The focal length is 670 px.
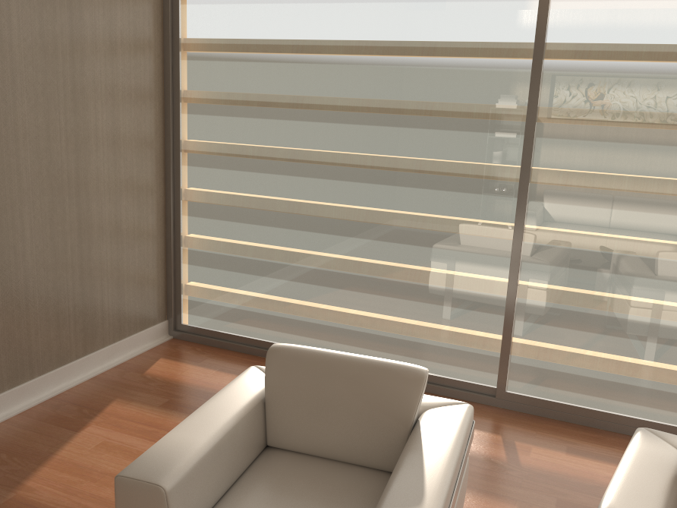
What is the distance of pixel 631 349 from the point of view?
3373 mm

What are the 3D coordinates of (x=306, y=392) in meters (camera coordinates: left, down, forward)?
(0.11, 0.48, 2.33)

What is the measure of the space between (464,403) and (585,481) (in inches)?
39.6

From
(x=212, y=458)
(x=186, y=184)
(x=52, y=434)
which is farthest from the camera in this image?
(x=186, y=184)

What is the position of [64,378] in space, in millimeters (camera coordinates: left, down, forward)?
(1502, 684, 3686)

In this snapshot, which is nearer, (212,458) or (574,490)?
(212,458)

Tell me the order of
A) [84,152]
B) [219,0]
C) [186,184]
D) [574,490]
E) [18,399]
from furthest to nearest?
[186,184] > [219,0] > [84,152] > [18,399] > [574,490]

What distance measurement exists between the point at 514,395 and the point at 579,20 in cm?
193

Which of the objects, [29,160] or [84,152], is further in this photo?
[84,152]

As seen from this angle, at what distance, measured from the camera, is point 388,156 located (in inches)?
146

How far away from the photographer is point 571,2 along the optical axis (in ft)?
10.5

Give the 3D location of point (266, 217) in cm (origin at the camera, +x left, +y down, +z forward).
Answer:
(44, -22, 408)

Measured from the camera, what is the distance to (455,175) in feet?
11.8

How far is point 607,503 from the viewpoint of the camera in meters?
1.83

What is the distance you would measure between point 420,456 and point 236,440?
0.60 meters

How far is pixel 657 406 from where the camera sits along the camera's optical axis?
338 cm

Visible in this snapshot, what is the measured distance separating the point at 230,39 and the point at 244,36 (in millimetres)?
99

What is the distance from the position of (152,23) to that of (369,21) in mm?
1328

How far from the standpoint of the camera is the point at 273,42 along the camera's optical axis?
3850 millimetres

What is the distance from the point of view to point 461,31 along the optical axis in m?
3.43

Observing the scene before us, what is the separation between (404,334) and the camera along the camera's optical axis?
152 inches

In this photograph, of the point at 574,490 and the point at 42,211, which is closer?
the point at 574,490

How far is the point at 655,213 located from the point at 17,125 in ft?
10.1
